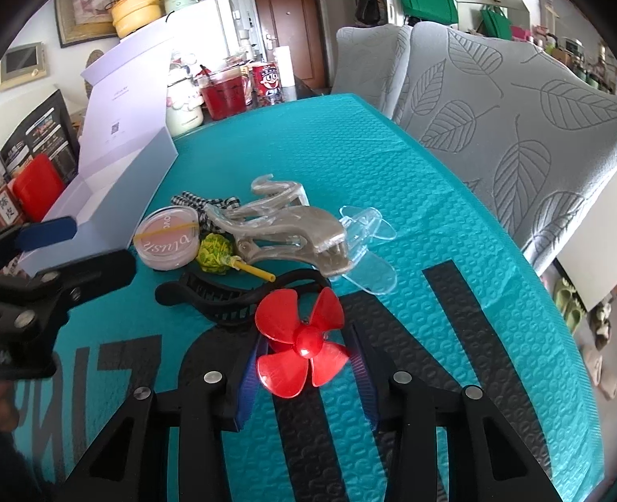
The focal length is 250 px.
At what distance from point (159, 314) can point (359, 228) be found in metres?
0.149

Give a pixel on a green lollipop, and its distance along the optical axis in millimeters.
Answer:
(215, 254), 149 millimeters

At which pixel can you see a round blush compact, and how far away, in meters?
(167, 238), 0.149 meters

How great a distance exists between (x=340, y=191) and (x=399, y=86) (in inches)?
22.13

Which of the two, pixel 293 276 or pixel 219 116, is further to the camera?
pixel 219 116

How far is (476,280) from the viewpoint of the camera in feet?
0.427

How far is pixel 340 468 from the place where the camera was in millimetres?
79

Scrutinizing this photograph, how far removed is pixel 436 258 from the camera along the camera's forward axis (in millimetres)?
148

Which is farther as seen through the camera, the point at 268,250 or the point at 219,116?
the point at 219,116

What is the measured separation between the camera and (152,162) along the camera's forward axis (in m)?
0.261

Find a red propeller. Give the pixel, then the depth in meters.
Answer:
(303, 344), 0.097 meters

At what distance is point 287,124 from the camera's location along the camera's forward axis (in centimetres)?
31.7

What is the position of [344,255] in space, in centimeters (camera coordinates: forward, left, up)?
(11.4, -1.7, -0.2)

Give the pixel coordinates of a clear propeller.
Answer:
(376, 275)

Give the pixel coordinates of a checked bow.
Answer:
(201, 202)

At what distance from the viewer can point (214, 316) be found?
13.6 centimetres

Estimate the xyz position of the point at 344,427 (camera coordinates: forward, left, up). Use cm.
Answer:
(9.4, -1.7, -8.3)

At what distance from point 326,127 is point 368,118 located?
0.060m

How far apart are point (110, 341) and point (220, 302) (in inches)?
4.49

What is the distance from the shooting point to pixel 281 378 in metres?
0.095

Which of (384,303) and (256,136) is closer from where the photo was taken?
(384,303)

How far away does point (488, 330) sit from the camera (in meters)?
0.108
